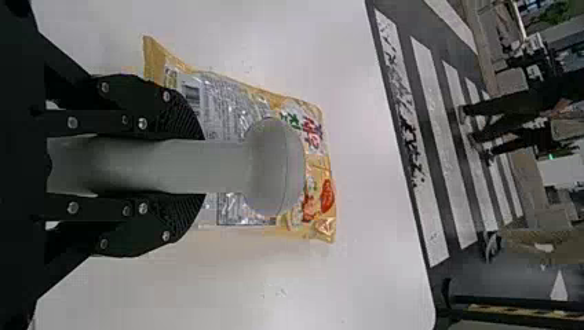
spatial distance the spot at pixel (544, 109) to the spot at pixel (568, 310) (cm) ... 239
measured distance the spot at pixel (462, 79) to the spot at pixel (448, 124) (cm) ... 142
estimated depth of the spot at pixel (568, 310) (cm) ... 192
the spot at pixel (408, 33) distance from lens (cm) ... 318
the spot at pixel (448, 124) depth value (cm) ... 340
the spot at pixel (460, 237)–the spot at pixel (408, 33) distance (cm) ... 216
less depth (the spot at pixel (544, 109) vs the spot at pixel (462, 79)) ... spot at pixel (544, 109)
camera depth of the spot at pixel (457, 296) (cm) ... 236
